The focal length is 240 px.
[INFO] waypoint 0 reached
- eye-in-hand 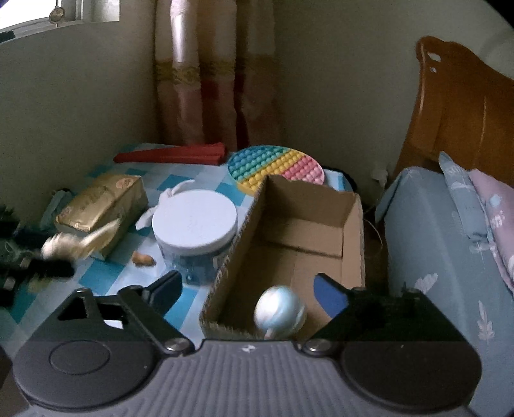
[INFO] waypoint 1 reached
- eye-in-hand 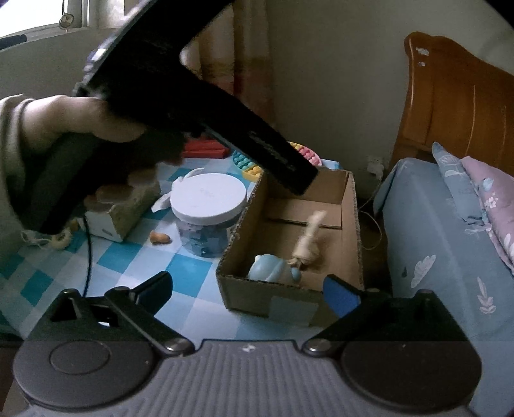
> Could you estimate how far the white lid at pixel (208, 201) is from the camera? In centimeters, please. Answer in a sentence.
The distance between the lens and the white lid at pixel (208, 201) is 28cm.
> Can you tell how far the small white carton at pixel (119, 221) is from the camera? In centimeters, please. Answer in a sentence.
Seen from the camera, the small white carton at pixel (119, 221) lies at a depth of 30cm.
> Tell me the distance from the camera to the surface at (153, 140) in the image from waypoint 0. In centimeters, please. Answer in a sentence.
The image puts the surface at (153, 140) in the image from waypoint 0 at a depth of 68cm.
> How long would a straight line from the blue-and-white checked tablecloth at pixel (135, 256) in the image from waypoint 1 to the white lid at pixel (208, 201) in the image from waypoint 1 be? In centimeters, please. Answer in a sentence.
The straight-line distance between the blue-and-white checked tablecloth at pixel (135, 256) in the image from waypoint 1 and the white lid at pixel (208, 201) in the image from waypoint 1 is 13cm.
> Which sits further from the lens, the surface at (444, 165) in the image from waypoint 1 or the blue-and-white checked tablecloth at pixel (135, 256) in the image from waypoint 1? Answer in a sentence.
Depth comparison of the blue-and-white checked tablecloth at pixel (135, 256) in the image from waypoint 1 and the surface at (444, 165) in the image from waypoint 1: the farther is the surface at (444, 165) in the image from waypoint 1.
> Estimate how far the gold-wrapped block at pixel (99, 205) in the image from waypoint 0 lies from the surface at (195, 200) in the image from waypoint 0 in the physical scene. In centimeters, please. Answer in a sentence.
Measured point to point, the surface at (195, 200) in the image from waypoint 0 and the gold-wrapped block at pixel (99, 205) in the image from waypoint 0 are 14cm apart.
